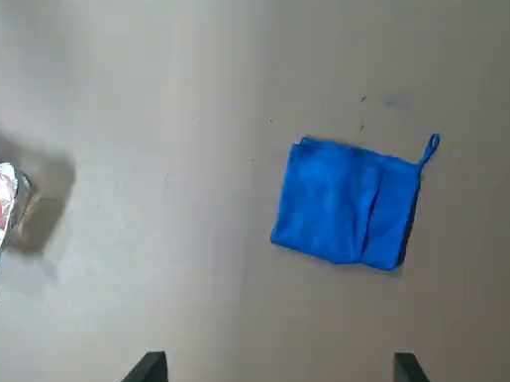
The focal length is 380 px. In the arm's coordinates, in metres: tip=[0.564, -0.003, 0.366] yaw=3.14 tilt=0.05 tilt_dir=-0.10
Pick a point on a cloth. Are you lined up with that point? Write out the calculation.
Cloth: at (348, 196)
Where the gripper would land: (311, 234)
Error right in the image ≈ 0.047 m
Error up in the image ≈ 0.049 m
Image right, in the arm's axes = (cos(yaw), sin(yaw)) = (cos(3.14), sin(3.14)) = (-1.000, 0.002)
Image up, in the arm's axes = (-sin(yaw), cos(yaw)) = (-0.002, -1.000)
Move = error right * image right + error up * image up = 0.047 * (-1.000, 0.002) + 0.049 * (-0.002, -1.000) = (-0.047, -0.049) m
New position = tip + move = (0.564, -0.003) + (-0.047, -0.049) = (0.517, -0.052) m
Length of the move = sqrt((-0.047)^2 + (-0.049)^2) = 0.068 m
Lined up (within 0.02 m)? 0.068 >= 0.02, so no
